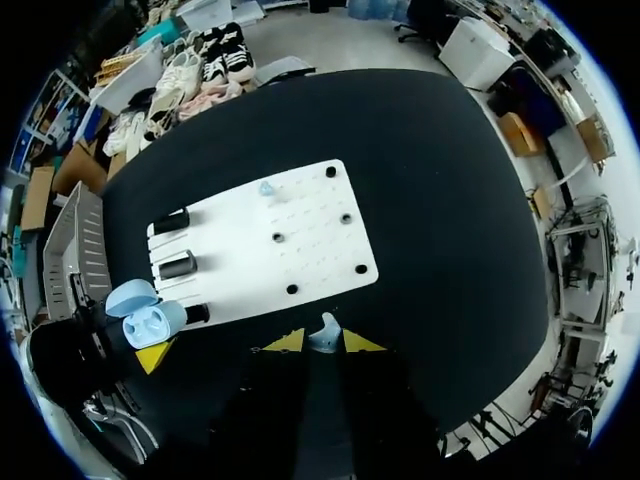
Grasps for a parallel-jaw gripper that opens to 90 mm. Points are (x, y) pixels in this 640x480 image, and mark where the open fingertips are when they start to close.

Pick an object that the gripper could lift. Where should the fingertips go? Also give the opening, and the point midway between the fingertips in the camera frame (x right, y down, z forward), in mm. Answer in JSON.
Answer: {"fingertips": [[175, 210], [178, 239]], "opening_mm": 42, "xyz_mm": [-197, -36, 230]}

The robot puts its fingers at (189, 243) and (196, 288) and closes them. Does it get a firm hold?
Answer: Yes

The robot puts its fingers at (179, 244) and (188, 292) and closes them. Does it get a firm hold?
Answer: Yes

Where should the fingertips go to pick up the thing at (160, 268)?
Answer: [[181, 251], [188, 284]]

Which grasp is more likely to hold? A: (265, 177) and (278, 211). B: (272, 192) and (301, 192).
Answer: A

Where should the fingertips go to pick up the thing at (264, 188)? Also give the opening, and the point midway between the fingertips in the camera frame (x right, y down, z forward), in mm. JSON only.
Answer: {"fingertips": [[257, 203], [281, 187]], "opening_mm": 34, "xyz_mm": [-64, -65, 235]}

